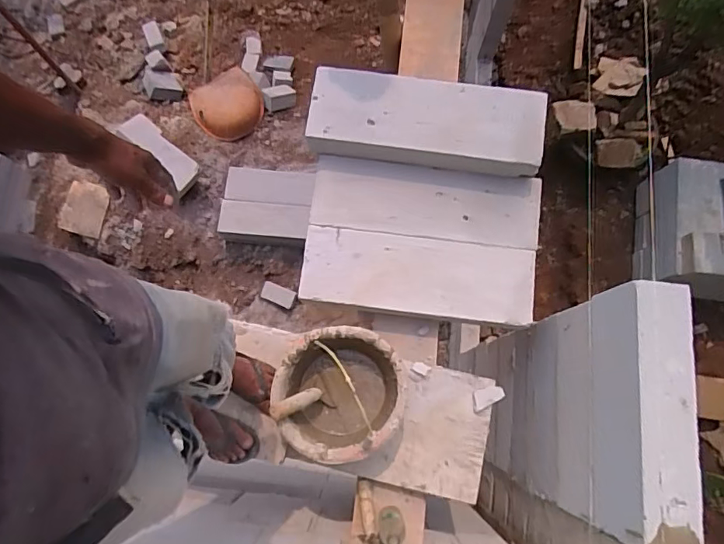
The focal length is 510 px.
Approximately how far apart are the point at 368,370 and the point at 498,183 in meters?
0.630

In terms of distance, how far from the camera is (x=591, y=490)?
112.7 centimetres

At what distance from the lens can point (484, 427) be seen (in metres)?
1.329

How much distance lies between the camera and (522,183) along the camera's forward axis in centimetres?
142.4

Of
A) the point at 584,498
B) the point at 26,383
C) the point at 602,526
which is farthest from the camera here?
the point at 584,498

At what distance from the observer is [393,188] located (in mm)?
1438

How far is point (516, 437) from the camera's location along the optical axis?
1.723 m

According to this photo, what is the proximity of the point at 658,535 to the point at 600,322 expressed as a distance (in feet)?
1.454

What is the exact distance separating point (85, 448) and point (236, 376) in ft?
2.836

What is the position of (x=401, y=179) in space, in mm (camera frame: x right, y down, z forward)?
(111, -260, 1440)

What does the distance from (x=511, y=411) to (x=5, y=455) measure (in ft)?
5.595

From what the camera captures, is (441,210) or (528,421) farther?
(528,421)

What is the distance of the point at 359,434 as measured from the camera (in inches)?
49.28

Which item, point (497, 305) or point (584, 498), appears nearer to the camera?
point (584, 498)

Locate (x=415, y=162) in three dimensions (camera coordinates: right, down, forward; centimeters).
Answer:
(14.9, -30.0, 140.4)

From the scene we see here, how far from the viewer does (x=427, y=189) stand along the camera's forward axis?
143.1 centimetres

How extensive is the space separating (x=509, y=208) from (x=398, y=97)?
1.423 ft

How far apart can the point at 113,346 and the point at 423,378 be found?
3.145 ft

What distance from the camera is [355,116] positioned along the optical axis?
4.587 ft

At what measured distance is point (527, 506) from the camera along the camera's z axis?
1617 mm

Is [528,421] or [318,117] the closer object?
[318,117]

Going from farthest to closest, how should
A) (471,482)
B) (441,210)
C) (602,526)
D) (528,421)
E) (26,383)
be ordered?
(528,421)
(441,210)
(471,482)
(602,526)
(26,383)

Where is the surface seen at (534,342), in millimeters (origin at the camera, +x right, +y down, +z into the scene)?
(534, 217, 1575)
